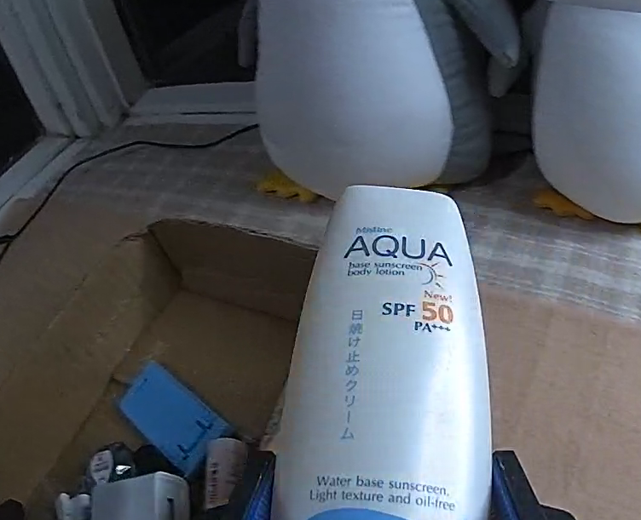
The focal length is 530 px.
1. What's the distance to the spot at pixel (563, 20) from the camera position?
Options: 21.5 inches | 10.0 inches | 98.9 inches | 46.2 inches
10.0 inches
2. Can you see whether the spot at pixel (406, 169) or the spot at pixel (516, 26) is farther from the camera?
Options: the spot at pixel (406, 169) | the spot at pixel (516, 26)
the spot at pixel (406, 169)
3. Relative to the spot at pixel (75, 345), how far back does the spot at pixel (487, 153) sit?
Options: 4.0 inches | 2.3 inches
2.3 inches
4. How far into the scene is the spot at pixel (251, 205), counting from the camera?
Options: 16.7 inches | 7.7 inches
16.7 inches
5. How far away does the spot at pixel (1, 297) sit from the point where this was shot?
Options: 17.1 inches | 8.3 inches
17.1 inches
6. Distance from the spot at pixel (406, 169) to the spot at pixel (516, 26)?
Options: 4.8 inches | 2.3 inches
4.8 inches
